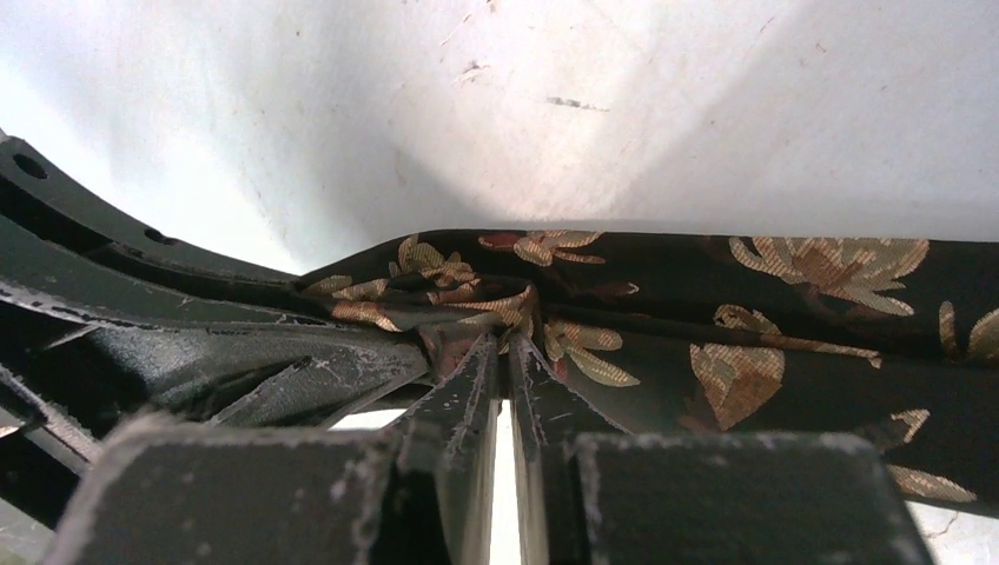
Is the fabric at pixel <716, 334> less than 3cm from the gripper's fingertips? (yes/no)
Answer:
No
